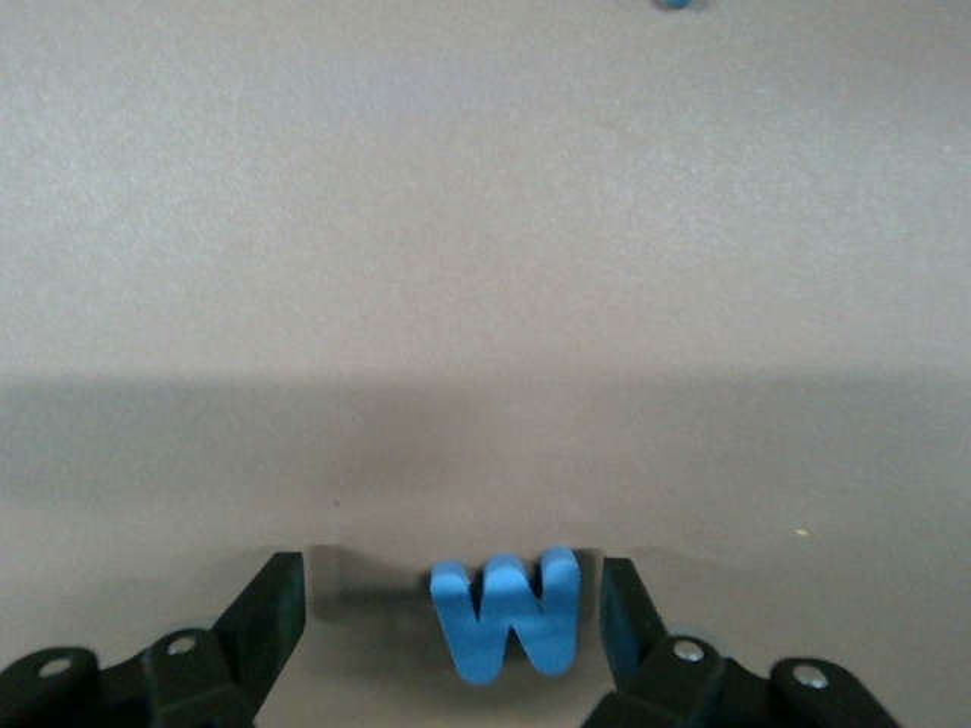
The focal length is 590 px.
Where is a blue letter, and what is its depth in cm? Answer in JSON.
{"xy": [543, 622], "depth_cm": 15.0}
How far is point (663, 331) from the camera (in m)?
0.15
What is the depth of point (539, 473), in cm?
15.3
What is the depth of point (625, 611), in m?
0.12
